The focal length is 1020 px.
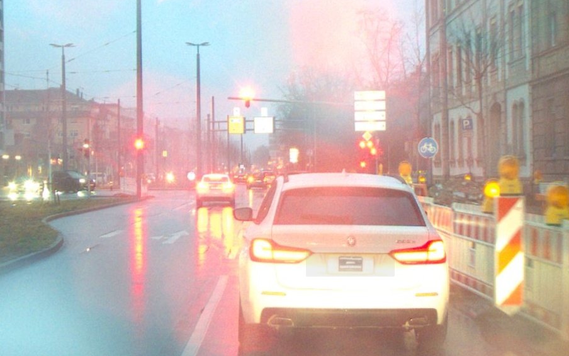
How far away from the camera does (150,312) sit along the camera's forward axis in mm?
7675

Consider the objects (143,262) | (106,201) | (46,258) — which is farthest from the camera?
(106,201)

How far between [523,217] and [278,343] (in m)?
3.26

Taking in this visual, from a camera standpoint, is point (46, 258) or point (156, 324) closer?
point (156, 324)

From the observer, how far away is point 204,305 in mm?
7604

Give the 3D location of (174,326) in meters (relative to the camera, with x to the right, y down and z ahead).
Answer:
(-0.81, 1.04, 7.54)

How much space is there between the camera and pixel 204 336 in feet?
24.8

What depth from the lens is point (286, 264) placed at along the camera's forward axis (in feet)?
25.5

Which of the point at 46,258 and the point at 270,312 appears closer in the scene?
the point at 270,312

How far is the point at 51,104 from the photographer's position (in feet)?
156

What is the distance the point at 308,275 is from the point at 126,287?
4.49 feet

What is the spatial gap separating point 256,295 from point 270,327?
0.25 m

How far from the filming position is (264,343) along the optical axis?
25.3 ft

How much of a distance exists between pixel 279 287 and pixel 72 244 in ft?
46.2

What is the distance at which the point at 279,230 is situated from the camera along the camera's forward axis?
784 centimetres

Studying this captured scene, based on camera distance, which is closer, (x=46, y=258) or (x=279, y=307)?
(x=279, y=307)

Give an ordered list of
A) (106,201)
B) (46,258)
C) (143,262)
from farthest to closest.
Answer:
(106,201) > (46,258) > (143,262)

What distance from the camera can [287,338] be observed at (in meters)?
7.67

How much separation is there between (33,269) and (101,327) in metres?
5.70

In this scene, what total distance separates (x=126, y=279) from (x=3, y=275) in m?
7.34

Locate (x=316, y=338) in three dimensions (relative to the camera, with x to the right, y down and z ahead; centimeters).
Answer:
(25, 115, 766)

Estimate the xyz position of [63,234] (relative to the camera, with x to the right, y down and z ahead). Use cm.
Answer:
(-485, 118, 2256)

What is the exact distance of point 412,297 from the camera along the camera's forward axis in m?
7.75
